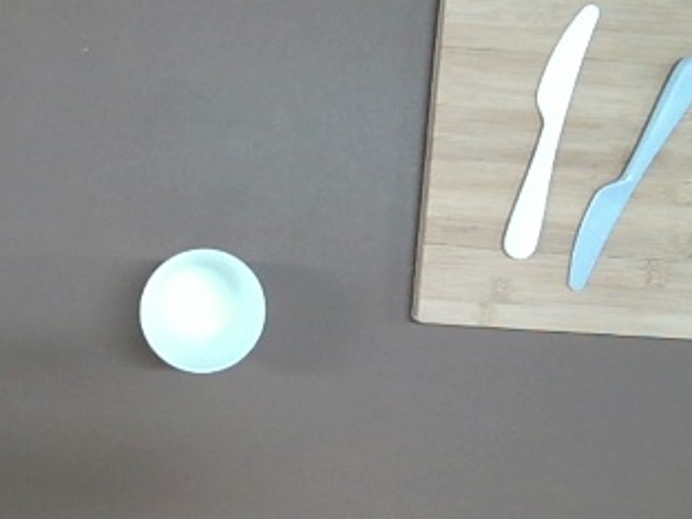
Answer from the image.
What's the depth to the wooden cutting board @ (662, 151), in m?
Approx. 0.637 m.
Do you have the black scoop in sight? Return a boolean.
False
